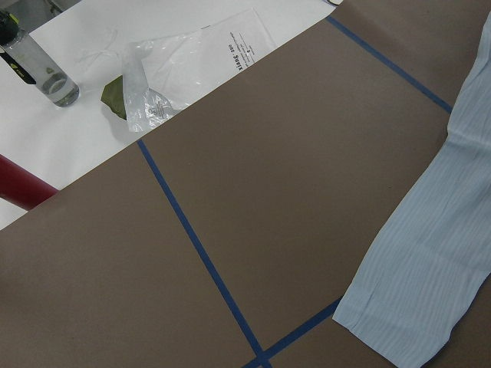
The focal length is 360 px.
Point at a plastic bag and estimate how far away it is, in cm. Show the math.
Location: (169, 72)
Edges: (123, 96), (258, 16)
Size in pixels = √((258 - 123)² + (96 - 16)²) = 157 px
True size ≈ 36.3 cm
Depth = focal length × true size / size in pixels = 360 × 36.3 / 157 = 83.2 cm
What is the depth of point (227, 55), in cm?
79.2
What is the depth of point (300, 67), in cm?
59.9
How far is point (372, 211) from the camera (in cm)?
46.4
